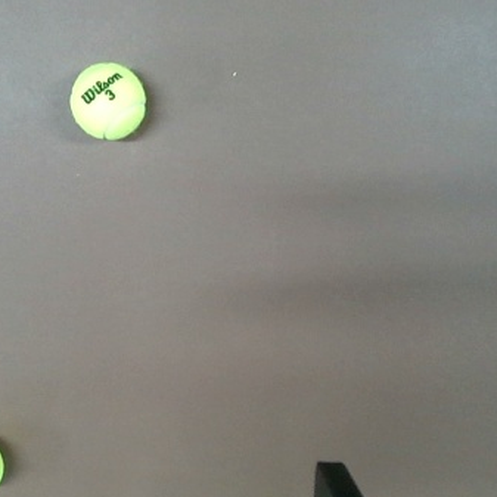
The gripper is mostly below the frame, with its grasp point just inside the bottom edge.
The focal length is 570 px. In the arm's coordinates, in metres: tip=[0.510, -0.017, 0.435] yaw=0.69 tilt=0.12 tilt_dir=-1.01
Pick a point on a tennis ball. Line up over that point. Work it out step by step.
Tennis ball: pixel (108, 95)
Where the gripper would land: (179, 249)
Gap right in the image ≈ -0.058 m
Gap up in the image ≈ 0.148 m
Image right, in the arm's axes = (cos(yaw), sin(yaw)) = (cos(0.69), sin(0.69)) = (0.771, 0.637)
Image up, in the arm's axes = (-sin(yaw), cos(yaw)) = (-0.637, 0.771)
Move = gap right * image right + gap up * image up = -0.058 * (0.771, 0.637) + 0.148 * (-0.637, 0.771) = (-0.139, 0.077) m
New position = tip + move = (0.510, -0.017) + (-0.139, 0.077) = (0.371, 0.060) m
Length of the move = sqrt((-0.139)^2 + 0.077^2) = 0.159 m
Already lined up (within 0.02 m)? 0.159 >= 0.02, so no
